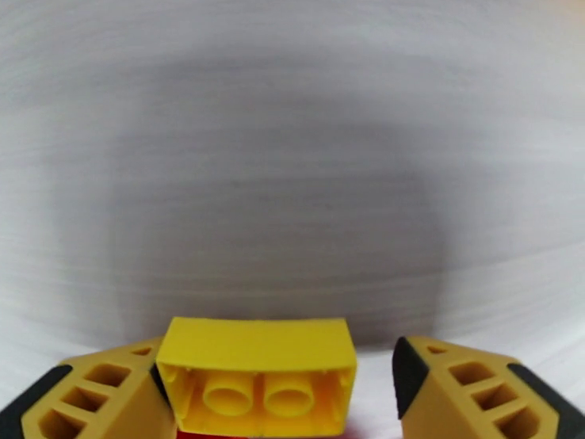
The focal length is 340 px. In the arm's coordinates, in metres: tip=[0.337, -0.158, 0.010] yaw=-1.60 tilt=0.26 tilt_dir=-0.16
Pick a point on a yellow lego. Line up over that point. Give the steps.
Yellow lego: at (240, 377)
Spot straight below the gripper: (286, 364)
Gap right in the image: about -0.012 m
Gap up in the image: about 0.014 m, after correcting for the viewing angle (in raw pixels, the point is below the landing spot)
Image right, in the arm's axes = (cos(yaw), sin(yaw)) = (cos(-1.60), sin(-1.60)) = (-0.029, -1.000)
Image up, in the arm's axes = (-sin(yaw), cos(yaw)) = (1.000, -0.029)
Move = gap right * image right + gap up * image up = -0.012 * (-0.029, -1.000) + 0.014 * (1.000, -0.029) = (0.014, 0.012) m
New position = tip + move = (0.337, -0.158) + (0.014, 0.012) = (0.351, -0.146) m
Length of the move = sqrt(0.014^2 + 0.012^2) = 0.018 m
Lined up to begin with (within 0.02 m)? 0.018 < 0.02, so yes
